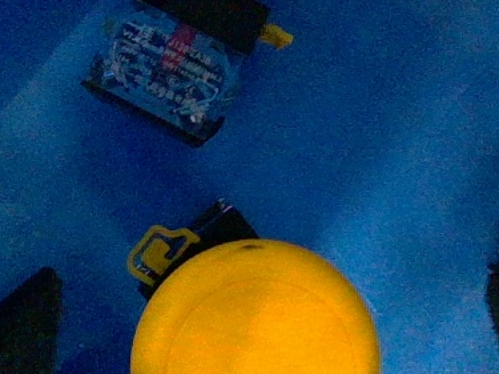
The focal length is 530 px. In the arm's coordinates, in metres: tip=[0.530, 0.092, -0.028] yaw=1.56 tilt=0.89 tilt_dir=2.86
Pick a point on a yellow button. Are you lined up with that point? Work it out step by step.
Yellow button: pixel (256, 358)
Where the gripper would land if lowered straight down: (263, 278)
Error right in the image ~ -0.010 m
Error up in the image ~ -0.014 m
Image right, in the arm's axes = (cos(yaw), sin(yaw)) = (cos(1.56), sin(1.56)) = (0.011, 1.000)
Image up, in the arm's axes = (-sin(yaw), cos(yaw)) = (-1.000, 0.011)
Move = error right * image right + error up * image up = -0.010 * (0.011, 1.000) + (-0.014) * (-1.000, 0.011) = (0.014, -0.010) m
Target = tip + move = (0.530, 0.092) + (0.014, -0.010) = (0.544, 0.082) m
Distance to move = sqrt(0.014**2 + (-0.010)**2) = 0.017 m
Lined up (within 0.02 m)? 0.017 < 0.02, so yes
